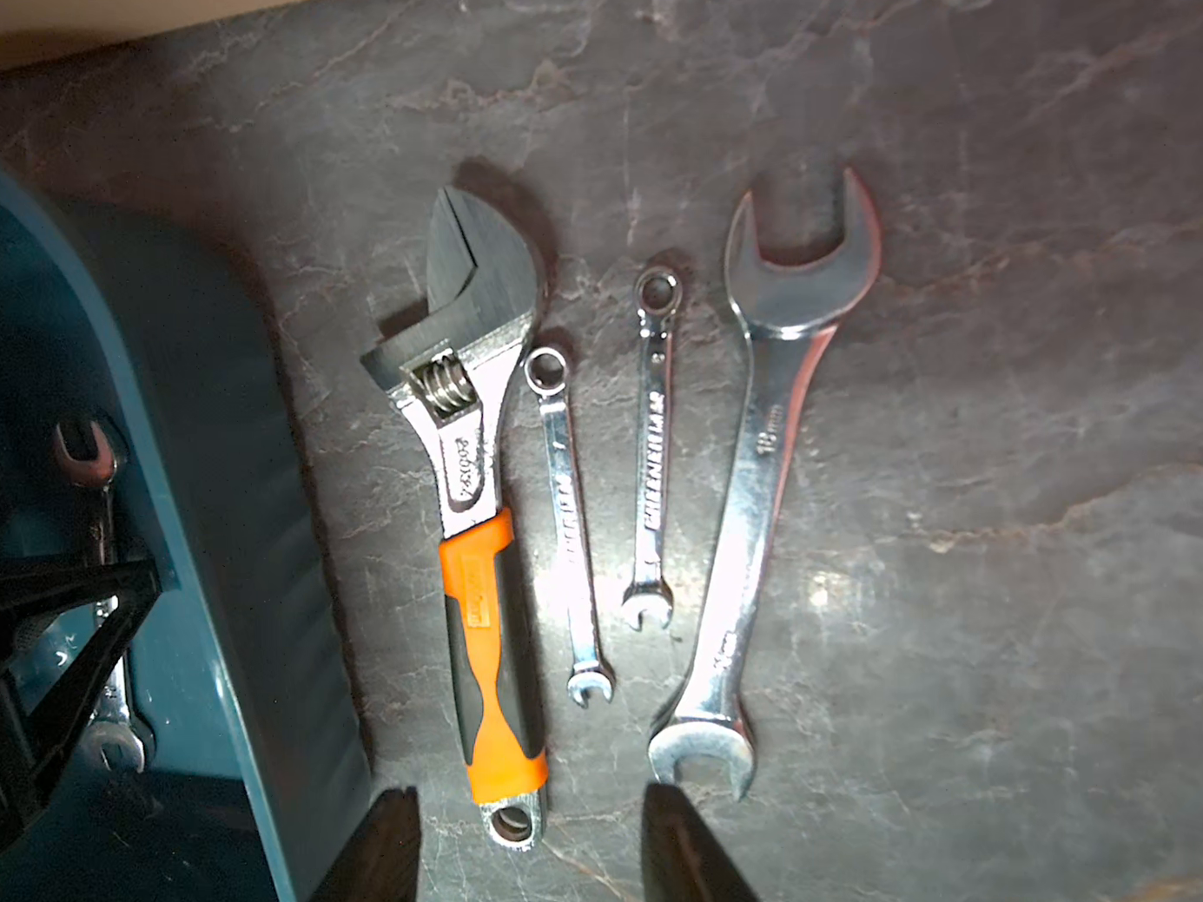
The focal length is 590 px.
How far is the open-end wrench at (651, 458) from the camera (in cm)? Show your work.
Physical size ~ 9.6 cm
Endpoints: (647, 616), (658, 265)
Apparent size = sqrt((658 - 647)**2 + (616 - 265)**2) = 351 px
Depth = focal length * physical size / apparent size = 590 * 9.6 / 351 = 16.1 cm
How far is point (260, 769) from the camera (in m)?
0.153
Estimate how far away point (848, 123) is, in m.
0.134
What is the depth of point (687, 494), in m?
0.169
